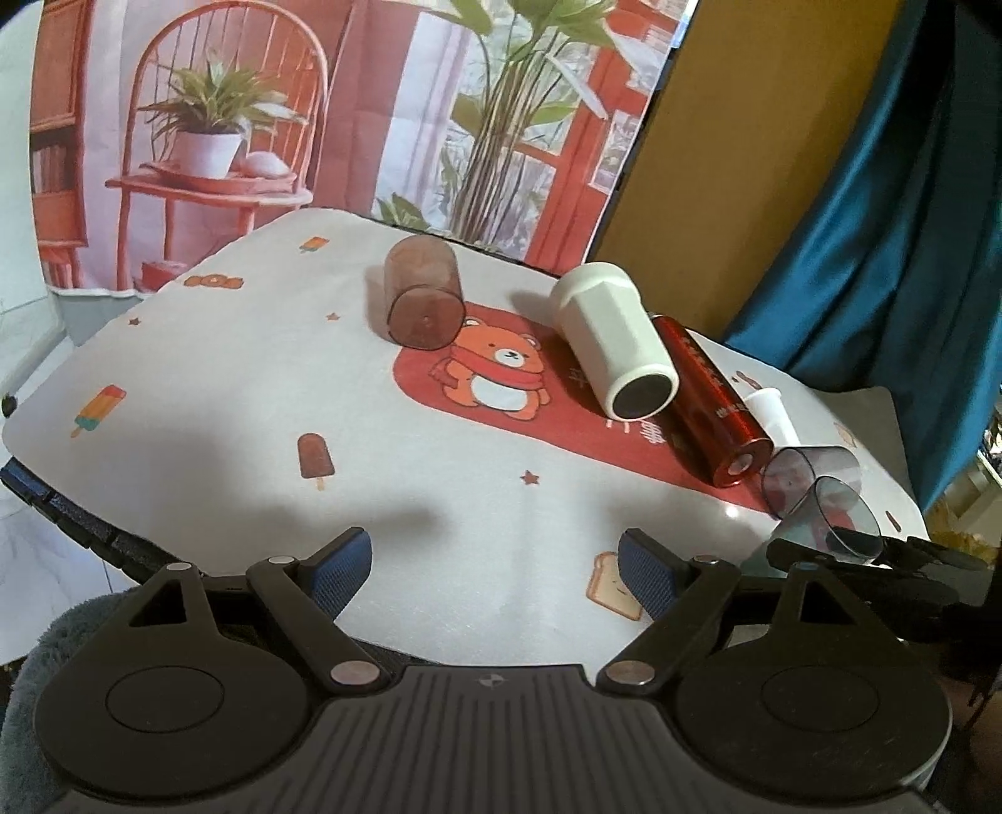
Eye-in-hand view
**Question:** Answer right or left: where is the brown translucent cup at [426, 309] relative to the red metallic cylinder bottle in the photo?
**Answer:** Left.

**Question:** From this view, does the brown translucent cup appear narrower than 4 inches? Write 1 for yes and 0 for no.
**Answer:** 1

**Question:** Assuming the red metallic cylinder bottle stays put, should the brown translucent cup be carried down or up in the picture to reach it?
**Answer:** Down.

